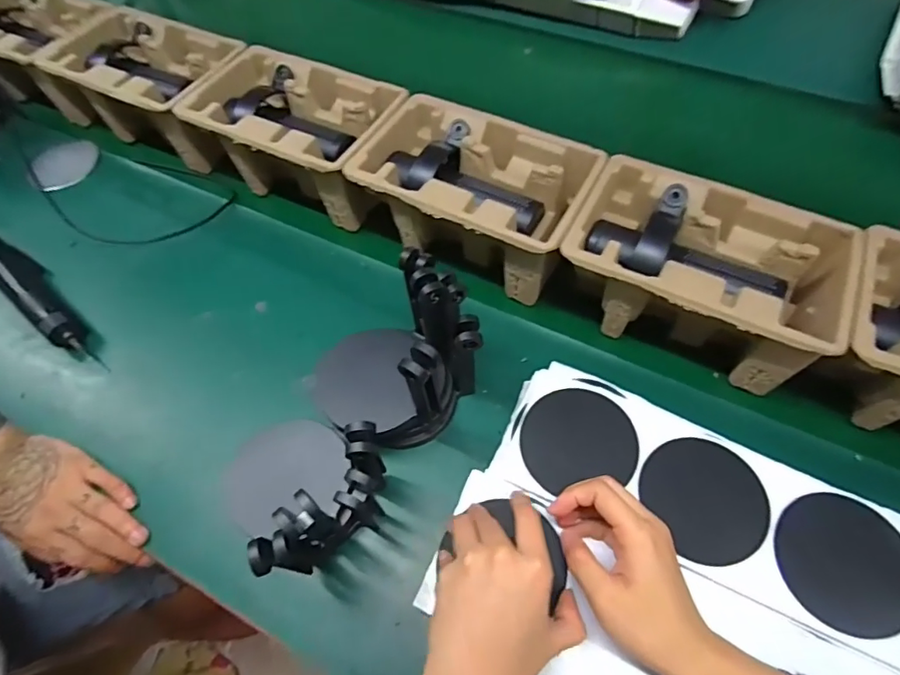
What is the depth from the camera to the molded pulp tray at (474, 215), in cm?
54.7
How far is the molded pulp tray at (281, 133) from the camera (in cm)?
60.6
